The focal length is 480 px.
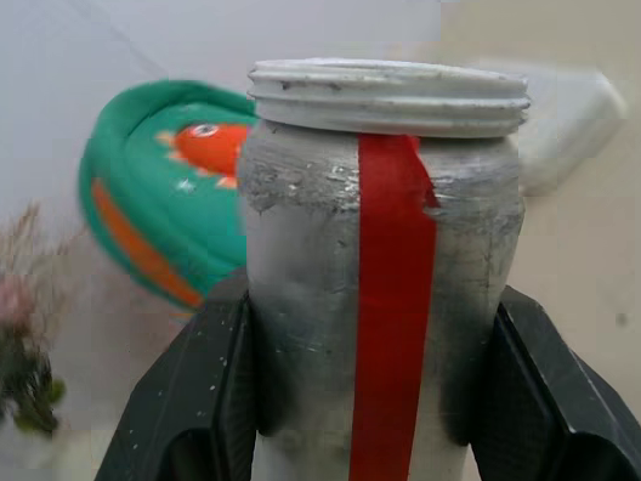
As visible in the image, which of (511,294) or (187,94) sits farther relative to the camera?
(187,94)

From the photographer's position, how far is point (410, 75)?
63 millimetres

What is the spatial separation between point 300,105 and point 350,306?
0.029m

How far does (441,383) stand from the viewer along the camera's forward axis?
0.232ft

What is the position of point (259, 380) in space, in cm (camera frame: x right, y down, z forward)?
(-1.0, 2.4, 8.1)

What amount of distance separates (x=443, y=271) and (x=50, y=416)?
18.59 inches

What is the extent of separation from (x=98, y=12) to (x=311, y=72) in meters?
0.576

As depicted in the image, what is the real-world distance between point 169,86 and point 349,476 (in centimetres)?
34.5

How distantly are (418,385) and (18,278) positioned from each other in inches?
16.32

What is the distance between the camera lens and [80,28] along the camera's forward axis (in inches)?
20.64

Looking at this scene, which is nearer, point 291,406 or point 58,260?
point 291,406

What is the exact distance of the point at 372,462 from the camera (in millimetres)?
75

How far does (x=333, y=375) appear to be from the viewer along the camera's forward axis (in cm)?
6.9

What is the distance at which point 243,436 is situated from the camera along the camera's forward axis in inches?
2.82

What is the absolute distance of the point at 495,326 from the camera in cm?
7.4

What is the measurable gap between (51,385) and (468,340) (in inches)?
17.77

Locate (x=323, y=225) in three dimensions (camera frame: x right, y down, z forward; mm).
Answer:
(0, -2, 63)

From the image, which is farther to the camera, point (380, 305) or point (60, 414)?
point (60, 414)

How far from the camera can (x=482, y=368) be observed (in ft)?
0.249

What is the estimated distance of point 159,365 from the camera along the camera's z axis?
0.067 m

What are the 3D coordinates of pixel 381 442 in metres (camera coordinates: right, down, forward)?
(0.010, 0.032, 0.073)
